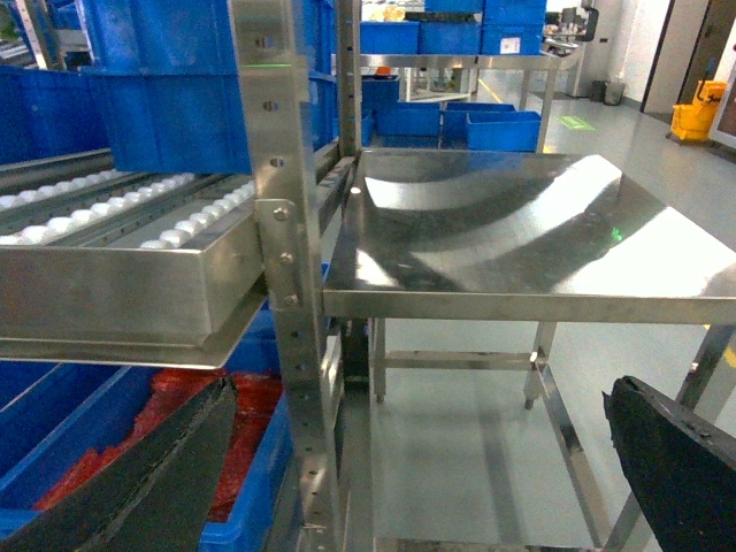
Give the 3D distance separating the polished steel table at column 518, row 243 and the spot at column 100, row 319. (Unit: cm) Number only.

52.2

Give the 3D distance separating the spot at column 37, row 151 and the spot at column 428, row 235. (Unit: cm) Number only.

72.4

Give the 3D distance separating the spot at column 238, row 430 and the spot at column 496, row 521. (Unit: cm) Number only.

66.9

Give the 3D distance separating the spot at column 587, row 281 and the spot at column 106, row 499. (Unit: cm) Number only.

58.0

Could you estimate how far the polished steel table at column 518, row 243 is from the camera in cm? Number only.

65.8

